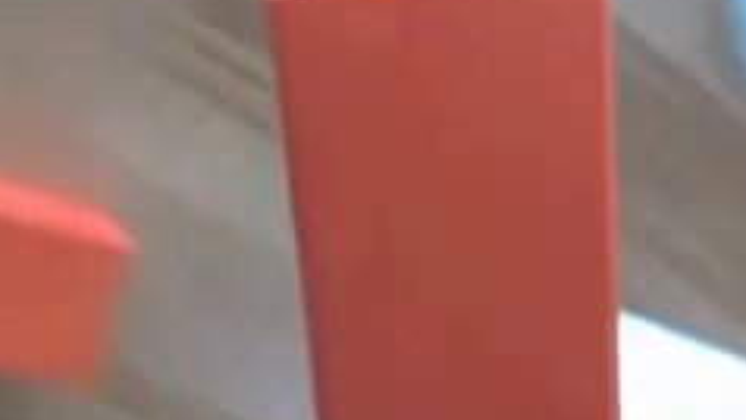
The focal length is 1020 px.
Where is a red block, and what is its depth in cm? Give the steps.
Pixel: (446, 267)
Edges: (305, 303), (616, 265)
Apparent size = √((616 − 305)² + (303 − 265)²) = 313 px
True size ≈ 2.8 cm
Depth = focal length × true size / apparent size = 1020 × 2.8 / 313 = 9.1 cm
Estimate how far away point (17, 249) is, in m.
0.17
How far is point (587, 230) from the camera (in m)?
0.09
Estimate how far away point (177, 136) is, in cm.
18.6
